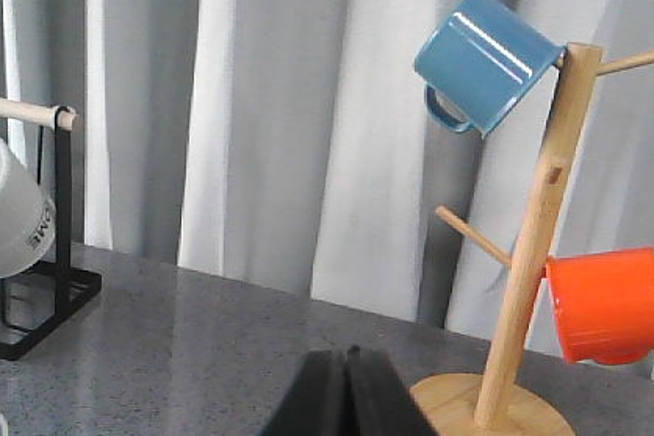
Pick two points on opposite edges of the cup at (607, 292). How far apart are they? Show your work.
Actual span ≈ 7.2 cm
Edges: (601, 253), (618, 363)
Span in the image = √((618 − 601)² + (363 − 253)²) = 111 px
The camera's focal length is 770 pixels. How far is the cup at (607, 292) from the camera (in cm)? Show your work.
Depth = focal length × actual span / span in the image = 770 × 7.2 / 111 = 49.9 cm
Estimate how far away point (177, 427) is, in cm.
53.4
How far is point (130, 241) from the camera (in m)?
0.787
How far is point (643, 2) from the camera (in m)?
0.591
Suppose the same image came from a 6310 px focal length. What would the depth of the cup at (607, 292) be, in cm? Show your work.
Depth = focal length × actual span / span in the image = 6310 × 7.2 / 111 = 409.3 cm
